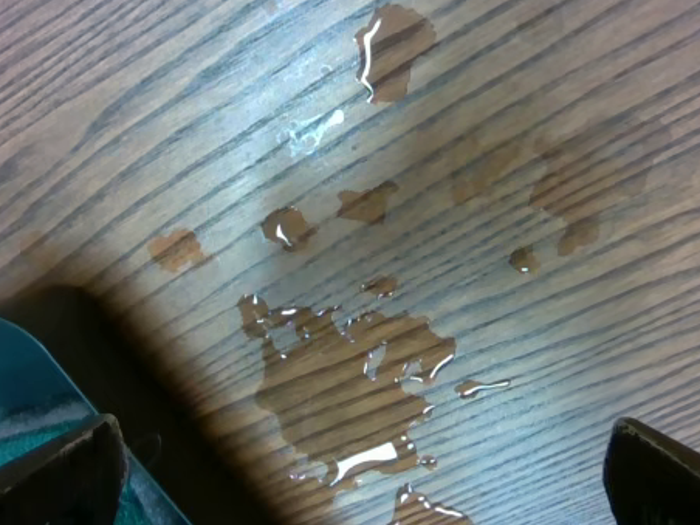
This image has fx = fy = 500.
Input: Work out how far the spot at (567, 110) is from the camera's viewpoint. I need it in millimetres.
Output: 167 millimetres from the camera.
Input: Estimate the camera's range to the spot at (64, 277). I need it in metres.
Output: 0.197 metres, roughly.
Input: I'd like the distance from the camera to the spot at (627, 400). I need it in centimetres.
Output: 19.9 centimetres, roughly.
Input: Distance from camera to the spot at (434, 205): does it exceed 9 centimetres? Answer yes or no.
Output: Yes
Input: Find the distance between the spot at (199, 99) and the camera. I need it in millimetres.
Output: Roughly 173 millimetres from the viewpoint.
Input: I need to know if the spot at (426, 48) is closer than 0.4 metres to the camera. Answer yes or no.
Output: Yes
